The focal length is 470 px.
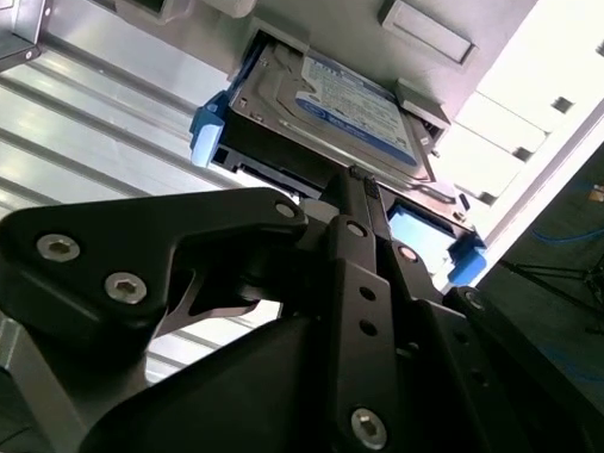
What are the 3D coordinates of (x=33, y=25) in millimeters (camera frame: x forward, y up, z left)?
(287, 121, 161)

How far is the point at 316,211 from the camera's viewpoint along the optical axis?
0.128 m

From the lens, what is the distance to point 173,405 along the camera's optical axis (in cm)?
6.3

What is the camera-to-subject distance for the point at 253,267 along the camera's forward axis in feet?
0.363

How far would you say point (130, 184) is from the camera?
352mm

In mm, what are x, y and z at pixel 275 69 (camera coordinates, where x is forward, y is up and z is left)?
(211, 70, 12)

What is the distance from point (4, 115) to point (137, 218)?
0.305m

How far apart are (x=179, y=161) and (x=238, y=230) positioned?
0.839 ft

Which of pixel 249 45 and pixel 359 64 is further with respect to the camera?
pixel 359 64

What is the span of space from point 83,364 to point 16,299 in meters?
0.014

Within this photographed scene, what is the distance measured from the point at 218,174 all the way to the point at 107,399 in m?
0.284

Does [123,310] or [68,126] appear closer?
[123,310]

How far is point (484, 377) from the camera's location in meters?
0.082

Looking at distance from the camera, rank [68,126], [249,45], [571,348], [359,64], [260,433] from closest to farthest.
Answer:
[260,433] < [249,45] < [359,64] < [68,126] < [571,348]

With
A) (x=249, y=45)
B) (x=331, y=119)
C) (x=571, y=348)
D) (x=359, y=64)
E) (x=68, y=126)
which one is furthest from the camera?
(x=571, y=348)

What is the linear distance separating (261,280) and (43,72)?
0.916ft

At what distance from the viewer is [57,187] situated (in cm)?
35.7

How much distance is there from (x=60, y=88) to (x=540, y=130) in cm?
32.4

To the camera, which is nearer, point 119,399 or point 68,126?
point 119,399

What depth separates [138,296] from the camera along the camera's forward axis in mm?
73

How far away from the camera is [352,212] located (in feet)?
0.422

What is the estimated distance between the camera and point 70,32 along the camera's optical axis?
29.7 cm

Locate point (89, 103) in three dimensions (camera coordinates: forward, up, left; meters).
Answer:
(0.321, 0.083, 0.143)
